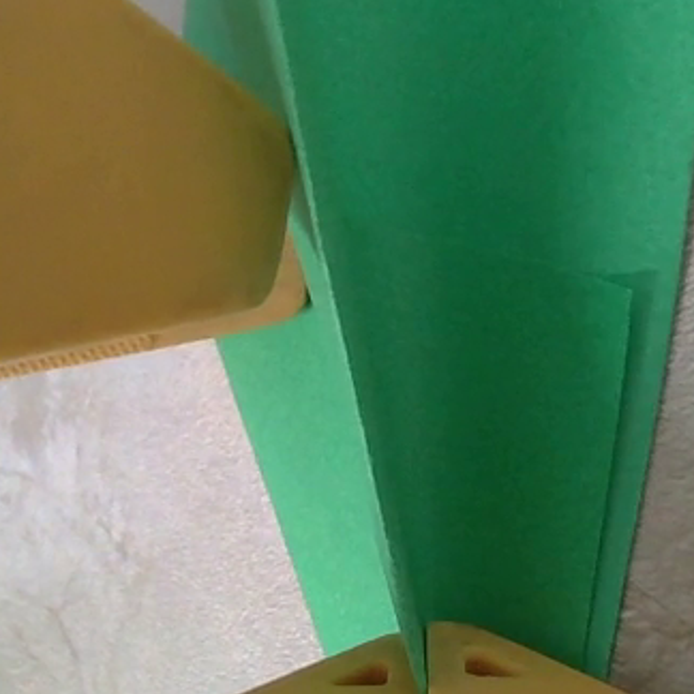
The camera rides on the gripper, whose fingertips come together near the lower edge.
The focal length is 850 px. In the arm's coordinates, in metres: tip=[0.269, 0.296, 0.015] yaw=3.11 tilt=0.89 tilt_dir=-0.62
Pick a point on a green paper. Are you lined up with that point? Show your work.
Green paper: pixel (485, 31)
Spot straight below the gripper: (464, 655)
Offset right in the picture ≈ 0.011 m
Offset up in the picture ≈ 0.066 m
Picture right, in the arm's axes = (cos(yaw), sin(yaw)) = (cos(3.11), sin(3.11)) = (-1.000, 0.032)
Picture up, in the arm's axes = (-sin(yaw), cos(yaw)) = (-0.032, -1.000)
Move = offset right × picture right + offset up × picture up = 0.011 × (-1.000, 0.032) + 0.066 × (-0.032, -1.000) = (-0.013, -0.066) m
Goal = tip + move = (0.269, 0.296) + (-0.013, -0.066) = (0.256, 0.230) m
Distance to move = √((-0.013)² + (-0.066)²) = 0.067 m
Lined up (within 0.02 m)? 0.067 ≥ 0.02, so no
